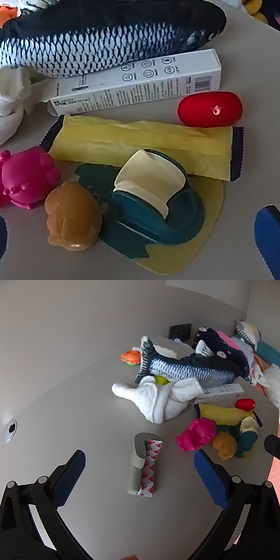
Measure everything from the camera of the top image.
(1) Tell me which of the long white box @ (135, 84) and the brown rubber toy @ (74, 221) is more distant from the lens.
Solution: The long white box, by depth.
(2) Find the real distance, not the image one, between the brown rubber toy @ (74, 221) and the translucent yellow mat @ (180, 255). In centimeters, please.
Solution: I'd say 7cm.
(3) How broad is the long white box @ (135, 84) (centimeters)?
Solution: Around 3cm, I'd say.
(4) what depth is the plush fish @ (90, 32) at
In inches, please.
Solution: The depth is 8in.
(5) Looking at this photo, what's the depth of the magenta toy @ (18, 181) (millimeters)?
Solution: Estimated at 192mm.
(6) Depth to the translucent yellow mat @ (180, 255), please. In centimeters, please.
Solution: The camera is 18cm from the translucent yellow mat @ (180, 255).
